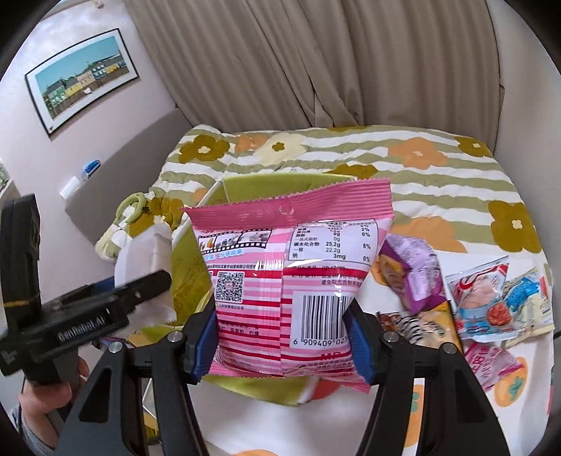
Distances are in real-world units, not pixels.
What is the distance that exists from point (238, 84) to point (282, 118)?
0.37 metres

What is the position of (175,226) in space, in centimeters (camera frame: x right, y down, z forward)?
(-42.7, -5.1, 80.4)

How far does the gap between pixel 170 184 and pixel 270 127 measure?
763 millimetres

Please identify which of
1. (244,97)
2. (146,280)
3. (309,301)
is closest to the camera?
(309,301)

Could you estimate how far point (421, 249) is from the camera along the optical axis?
23.2cm

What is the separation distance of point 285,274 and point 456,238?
0.67 meters

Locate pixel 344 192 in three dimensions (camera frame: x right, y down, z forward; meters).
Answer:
(0.030, -0.022, 0.096)

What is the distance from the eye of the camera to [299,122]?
1191 mm

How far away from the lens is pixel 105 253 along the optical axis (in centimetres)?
72.0

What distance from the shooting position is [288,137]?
1074 millimetres

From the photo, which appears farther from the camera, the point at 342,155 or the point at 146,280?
the point at 342,155

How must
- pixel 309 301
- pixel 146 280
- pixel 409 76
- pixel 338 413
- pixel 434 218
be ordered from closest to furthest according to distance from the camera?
pixel 309 301 → pixel 146 280 → pixel 338 413 → pixel 434 218 → pixel 409 76

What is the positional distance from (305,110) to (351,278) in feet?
4.20

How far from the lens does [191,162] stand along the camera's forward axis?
98.1 centimetres

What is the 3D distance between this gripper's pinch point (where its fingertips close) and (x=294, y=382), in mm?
92

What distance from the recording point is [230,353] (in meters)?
0.09

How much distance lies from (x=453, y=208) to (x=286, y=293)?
761 millimetres

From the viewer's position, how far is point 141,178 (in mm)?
1019

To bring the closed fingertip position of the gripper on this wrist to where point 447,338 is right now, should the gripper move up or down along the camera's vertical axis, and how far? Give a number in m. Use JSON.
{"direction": "down", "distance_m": 0.075}

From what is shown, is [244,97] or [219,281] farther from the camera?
[244,97]

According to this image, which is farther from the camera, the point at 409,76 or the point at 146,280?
the point at 409,76

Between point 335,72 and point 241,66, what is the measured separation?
55.7 cm

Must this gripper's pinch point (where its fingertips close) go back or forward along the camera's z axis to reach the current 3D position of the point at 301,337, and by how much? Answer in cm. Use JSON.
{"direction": "back", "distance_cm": 4.3}

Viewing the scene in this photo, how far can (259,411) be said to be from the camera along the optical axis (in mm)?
226

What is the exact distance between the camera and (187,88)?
1106 mm

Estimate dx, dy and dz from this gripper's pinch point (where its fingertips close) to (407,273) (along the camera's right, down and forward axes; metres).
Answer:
(0.158, 0.006, 0.104)

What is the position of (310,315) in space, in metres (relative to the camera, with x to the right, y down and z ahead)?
(0.013, 0.032, 0.087)
